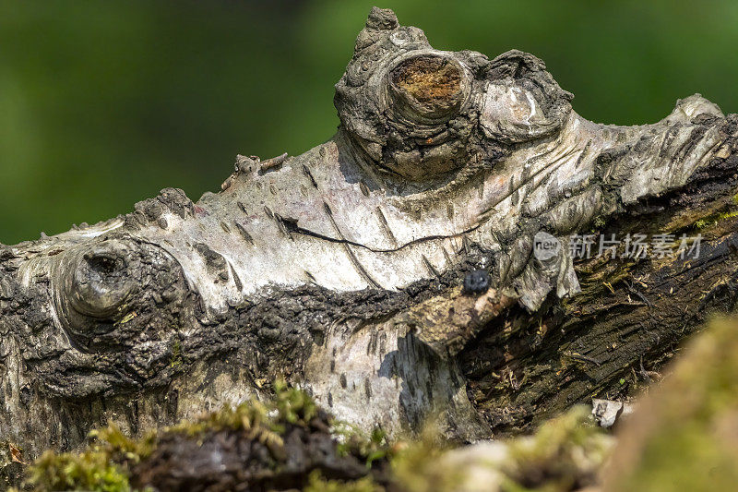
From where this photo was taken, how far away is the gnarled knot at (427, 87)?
I'd estimate 38.5 centimetres.
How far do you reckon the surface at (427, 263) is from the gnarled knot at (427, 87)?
~6.8 centimetres
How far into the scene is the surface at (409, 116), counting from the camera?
It's about 38.6 centimetres away.
